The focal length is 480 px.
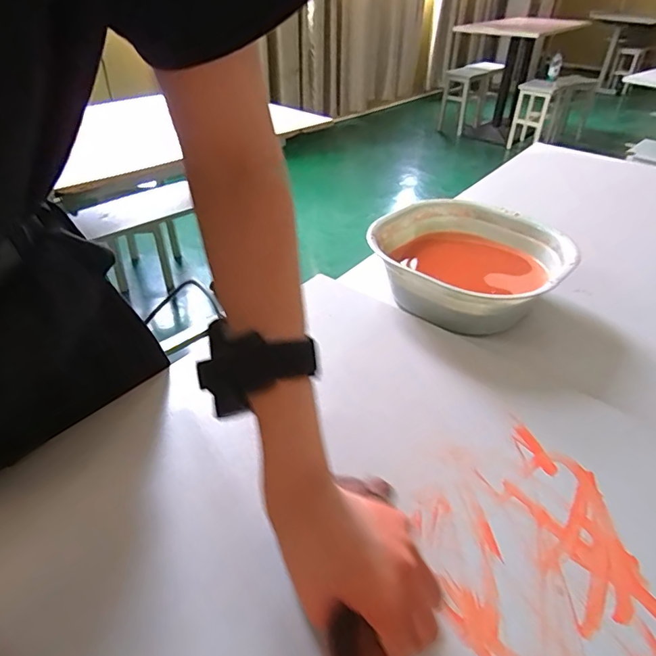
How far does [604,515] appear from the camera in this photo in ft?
1.26

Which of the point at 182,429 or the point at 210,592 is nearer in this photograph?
the point at 210,592

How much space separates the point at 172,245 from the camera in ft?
6.95

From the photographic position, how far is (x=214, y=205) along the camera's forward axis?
27.3cm

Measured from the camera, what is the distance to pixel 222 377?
32.7 cm

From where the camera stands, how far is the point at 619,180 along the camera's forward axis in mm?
1097

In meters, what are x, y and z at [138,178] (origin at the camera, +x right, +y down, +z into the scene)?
(-0.425, -0.335, 1.079)

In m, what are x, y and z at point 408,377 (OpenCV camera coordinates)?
(0.084, 0.051, 0.500)

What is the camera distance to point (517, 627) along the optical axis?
317 millimetres

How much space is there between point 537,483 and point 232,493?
25.3 cm

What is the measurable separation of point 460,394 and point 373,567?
0.831ft

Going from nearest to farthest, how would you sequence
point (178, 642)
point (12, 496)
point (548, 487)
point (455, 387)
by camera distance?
point (178, 642), point (12, 496), point (548, 487), point (455, 387)

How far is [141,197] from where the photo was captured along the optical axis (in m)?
1.36

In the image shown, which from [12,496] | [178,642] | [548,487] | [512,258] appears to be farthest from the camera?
[512,258]

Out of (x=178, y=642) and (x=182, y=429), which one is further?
(x=182, y=429)

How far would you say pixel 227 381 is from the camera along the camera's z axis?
32.6 centimetres

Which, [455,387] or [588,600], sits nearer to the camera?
[588,600]

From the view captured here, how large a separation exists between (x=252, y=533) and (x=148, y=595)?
0.08 metres

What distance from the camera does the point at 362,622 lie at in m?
0.26

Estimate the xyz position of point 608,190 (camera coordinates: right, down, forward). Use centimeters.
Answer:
(66.8, -32.8, 114.3)

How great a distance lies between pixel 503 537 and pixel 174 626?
0.24 meters

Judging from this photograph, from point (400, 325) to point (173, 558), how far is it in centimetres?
33.9

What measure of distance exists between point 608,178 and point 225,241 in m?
1.16
